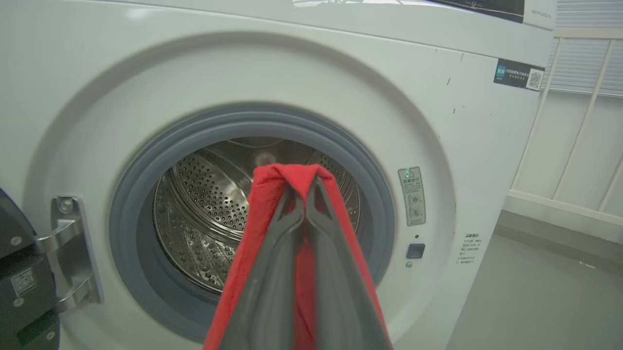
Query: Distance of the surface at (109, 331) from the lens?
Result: 12.0 inches.
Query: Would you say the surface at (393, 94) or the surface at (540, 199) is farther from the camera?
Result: The surface at (540, 199).
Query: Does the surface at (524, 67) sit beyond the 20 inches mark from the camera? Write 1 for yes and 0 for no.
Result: 0
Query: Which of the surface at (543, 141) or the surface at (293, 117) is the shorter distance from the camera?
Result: The surface at (293, 117).
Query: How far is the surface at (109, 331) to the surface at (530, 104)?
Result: 23.3 inches.
